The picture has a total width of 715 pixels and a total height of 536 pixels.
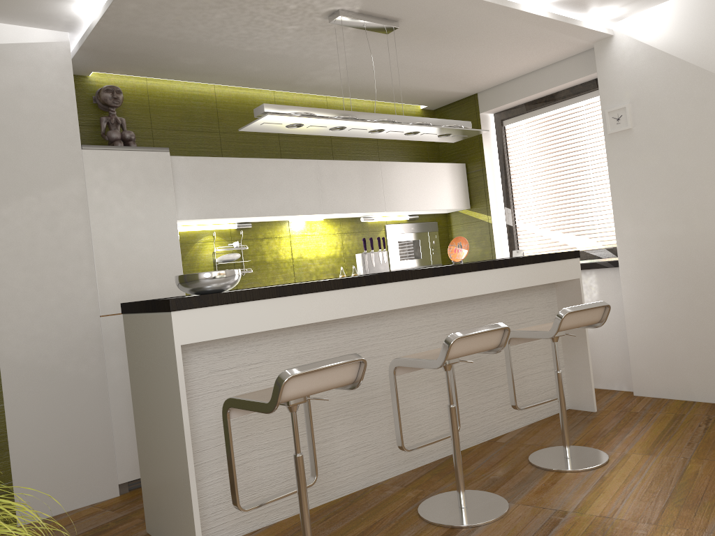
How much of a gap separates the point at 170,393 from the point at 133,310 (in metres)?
0.50

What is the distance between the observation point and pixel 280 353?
3.06 meters

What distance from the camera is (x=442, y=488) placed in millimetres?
3180

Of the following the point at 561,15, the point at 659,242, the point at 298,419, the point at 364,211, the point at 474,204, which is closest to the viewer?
the point at 298,419

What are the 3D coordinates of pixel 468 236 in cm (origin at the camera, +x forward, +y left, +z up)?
(595, -106, 31)

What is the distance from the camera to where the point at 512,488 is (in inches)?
121

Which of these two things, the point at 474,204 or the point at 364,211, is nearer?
the point at 364,211

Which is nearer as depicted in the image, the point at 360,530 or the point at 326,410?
the point at 360,530

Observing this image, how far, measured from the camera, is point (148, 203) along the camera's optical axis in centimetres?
387

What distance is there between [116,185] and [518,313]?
271 cm

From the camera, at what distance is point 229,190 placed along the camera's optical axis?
437 cm

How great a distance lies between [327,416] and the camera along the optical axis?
3.21 meters

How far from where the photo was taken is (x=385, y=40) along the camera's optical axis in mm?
4117

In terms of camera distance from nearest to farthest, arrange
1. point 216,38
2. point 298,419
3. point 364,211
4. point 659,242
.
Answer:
point 298,419, point 216,38, point 659,242, point 364,211

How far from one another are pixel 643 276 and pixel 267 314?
119 inches

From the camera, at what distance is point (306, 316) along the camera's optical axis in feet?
9.61

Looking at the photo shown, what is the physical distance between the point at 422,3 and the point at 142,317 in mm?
2359

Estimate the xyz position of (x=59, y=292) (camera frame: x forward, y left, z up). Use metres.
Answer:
(3.53, 1.70, -0.14)

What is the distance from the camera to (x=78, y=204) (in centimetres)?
362

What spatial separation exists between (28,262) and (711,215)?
4.24 m

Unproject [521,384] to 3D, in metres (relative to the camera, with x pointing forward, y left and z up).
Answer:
(4.17, -1.11, -0.78)

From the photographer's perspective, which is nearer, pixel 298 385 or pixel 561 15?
pixel 298 385

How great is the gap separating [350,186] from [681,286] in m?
2.54
